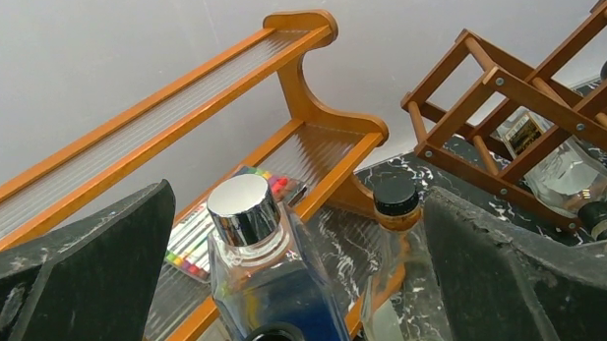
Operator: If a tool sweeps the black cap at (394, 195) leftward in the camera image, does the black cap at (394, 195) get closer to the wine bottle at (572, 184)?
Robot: No.
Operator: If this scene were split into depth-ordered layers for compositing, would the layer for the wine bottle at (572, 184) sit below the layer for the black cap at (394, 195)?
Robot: Yes.
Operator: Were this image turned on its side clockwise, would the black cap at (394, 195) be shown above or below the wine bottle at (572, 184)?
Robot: Above.
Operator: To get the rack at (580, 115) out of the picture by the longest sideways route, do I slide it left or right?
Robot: Left.
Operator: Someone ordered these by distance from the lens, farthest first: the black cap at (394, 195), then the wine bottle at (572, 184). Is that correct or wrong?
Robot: Wrong.
